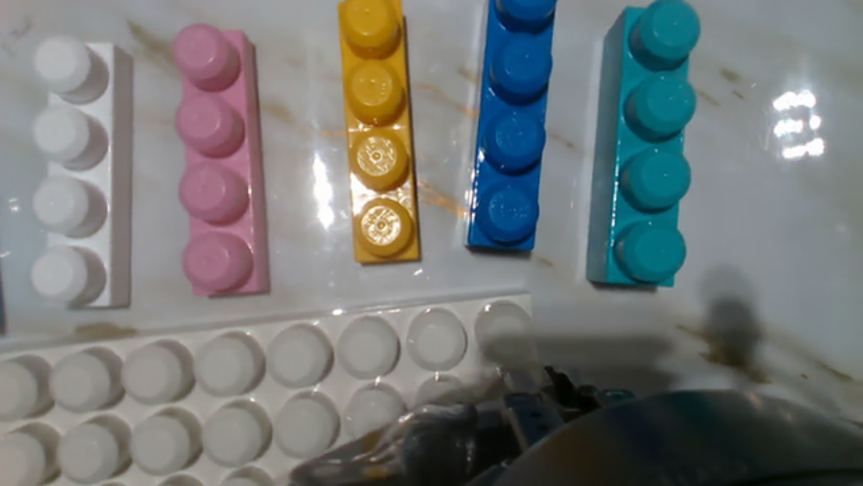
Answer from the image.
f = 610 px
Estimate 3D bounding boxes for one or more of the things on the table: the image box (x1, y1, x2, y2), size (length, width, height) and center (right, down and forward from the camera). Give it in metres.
pink toy brick: [173, 24, 270, 297]; [0.124, 0.033, 0.039]; [-0.100, -0.037, 0.296] m
white toy brick: [31, 36, 132, 308]; [0.124, 0.034, 0.037]; [-0.166, -0.032, 0.296] m

